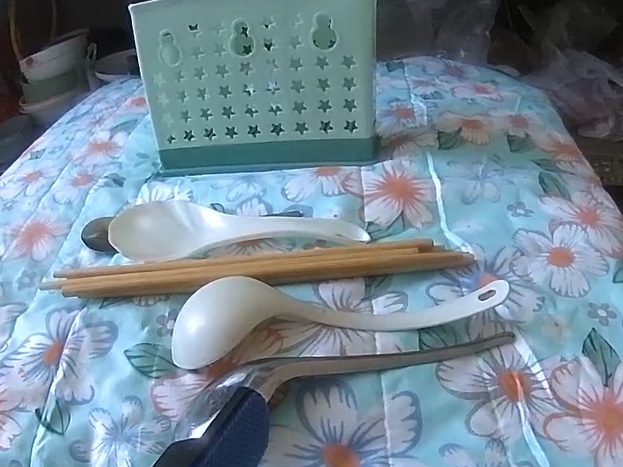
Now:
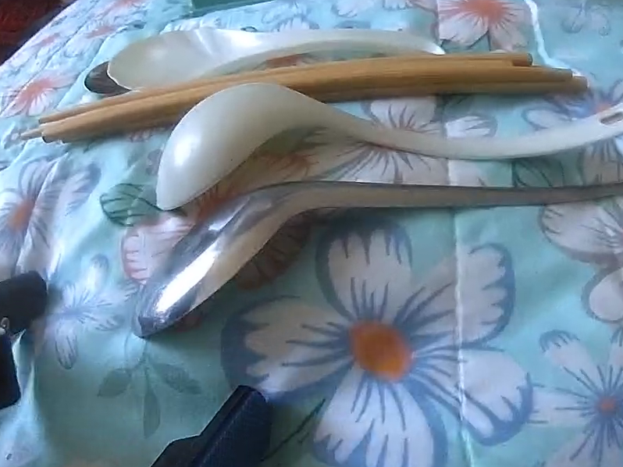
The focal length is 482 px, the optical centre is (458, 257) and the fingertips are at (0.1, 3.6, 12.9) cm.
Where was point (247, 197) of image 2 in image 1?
[248, 368]
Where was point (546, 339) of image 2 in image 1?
[443, 449]
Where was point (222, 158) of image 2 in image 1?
[226, 339]
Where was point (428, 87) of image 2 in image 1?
[359, 272]
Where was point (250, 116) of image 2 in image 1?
[242, 308]
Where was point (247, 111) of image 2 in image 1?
[238, 303]
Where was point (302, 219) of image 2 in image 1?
[285, 382]
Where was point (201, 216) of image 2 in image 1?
[211, 375]
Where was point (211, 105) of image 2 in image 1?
[210, 294]
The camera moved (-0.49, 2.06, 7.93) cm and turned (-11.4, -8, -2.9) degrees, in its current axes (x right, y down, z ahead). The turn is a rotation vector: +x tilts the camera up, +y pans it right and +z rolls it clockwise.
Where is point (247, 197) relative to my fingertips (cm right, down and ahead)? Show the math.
In image 1: (248, 368)
Lens distortion: too large to triangulate
Estimated depth: about 11.7 cm
Right of the camera: about -5.5 cm
Down from the camera: about -1.6 cm
Offset = (right, down, depth) - fingertips = (-5.5, -1.6, 11.7) - (0.1, 3.6, 12.9) = (-5.6, -5.2, -1.2) cm
Between the fingers? no
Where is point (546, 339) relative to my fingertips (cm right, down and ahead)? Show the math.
In image 1: (443, 449)
Lens distortion: too large to triangulate
Estimated depth: about 11.9 cm
Right of the camera = (x - centre x) * depth / focal length = (546 - 458) * 11.9 / 482 = 2.2 cm
Down from the camera = (y - centre y) * depth / focal length = (339 - 257) * 11.9 / 482 = 2.0 cm
Offset = (right, down, depth) - fingertips = (2.2, 2.0, 11.9) - (0.1, 3.6, 12.9) = (2.1, -1.6, -1.0) cm
Between the fingers? maybe
